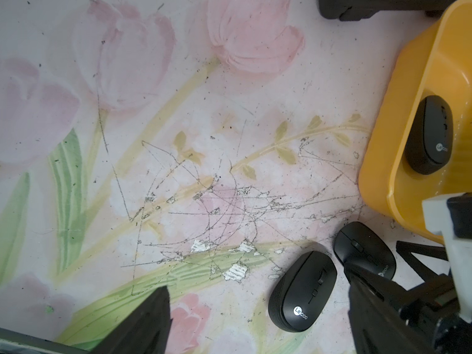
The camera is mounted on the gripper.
A puck slides from the yellow plastic bin @ <468, 61> horizontally toward the right border of the image. Will it go over the image's central vertical line?
=> No
Suppose a toy car drives from the yellow plastic bin @ <468, 61> straight to the photo's right side. Does it have to cross the middle of the photo?
=> No
